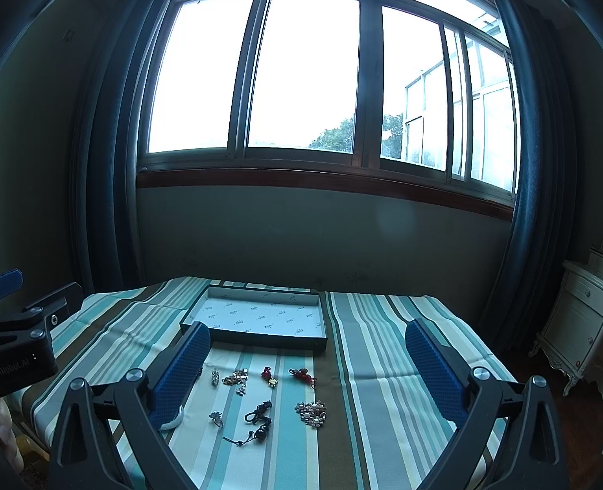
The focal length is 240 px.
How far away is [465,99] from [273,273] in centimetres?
133.9

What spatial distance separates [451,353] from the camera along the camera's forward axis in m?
0.07

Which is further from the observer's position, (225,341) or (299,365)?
(225,341)

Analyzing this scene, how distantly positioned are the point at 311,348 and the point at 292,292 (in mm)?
214

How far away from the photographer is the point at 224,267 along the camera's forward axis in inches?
40.31

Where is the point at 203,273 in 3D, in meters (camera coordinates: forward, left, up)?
(1.033, 0.446, -0.126)

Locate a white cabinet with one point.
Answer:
(580, 318)

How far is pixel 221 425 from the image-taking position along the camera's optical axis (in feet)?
0.88

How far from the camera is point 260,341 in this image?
466 mm

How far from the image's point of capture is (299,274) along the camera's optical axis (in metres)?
1.03

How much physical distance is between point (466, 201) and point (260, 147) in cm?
98.7

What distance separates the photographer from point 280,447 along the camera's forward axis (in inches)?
9.68

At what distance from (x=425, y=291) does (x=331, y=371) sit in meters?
0.84

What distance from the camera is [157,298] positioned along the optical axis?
63.6 centimetres

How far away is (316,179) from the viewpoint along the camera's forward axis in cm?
91.0

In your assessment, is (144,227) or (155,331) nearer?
(155,331)

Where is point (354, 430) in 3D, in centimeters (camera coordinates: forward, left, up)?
(27.8, -7.9, -27.8)

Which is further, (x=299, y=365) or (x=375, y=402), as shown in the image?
(x=299, y=365)
